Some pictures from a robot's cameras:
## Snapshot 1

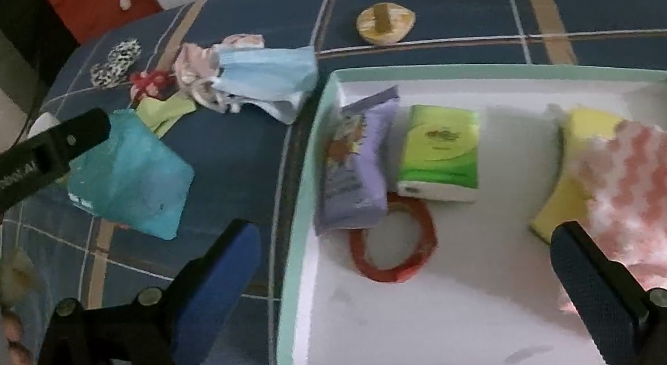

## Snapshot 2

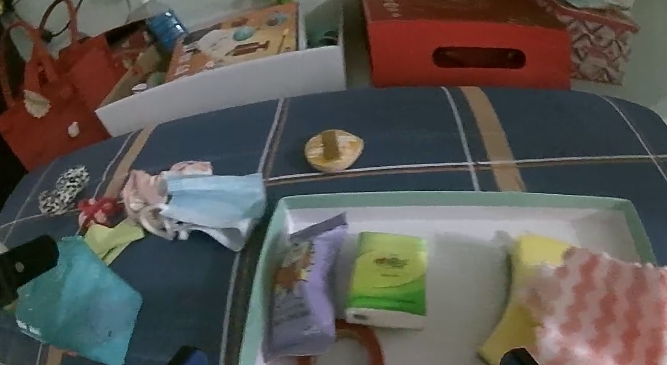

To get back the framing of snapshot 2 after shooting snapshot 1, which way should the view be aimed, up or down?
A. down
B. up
B
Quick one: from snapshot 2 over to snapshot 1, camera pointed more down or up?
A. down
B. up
A
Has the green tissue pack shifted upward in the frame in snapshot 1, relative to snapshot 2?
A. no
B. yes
B
